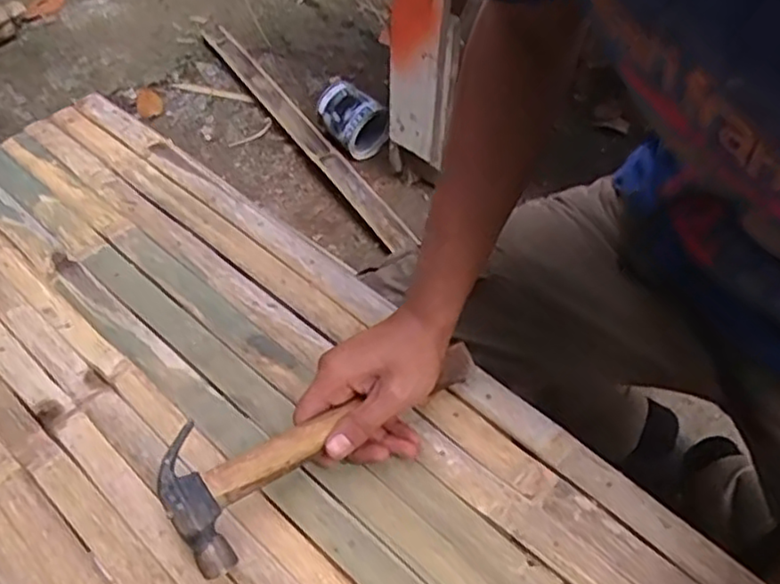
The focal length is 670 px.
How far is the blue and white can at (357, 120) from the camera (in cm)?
141.5
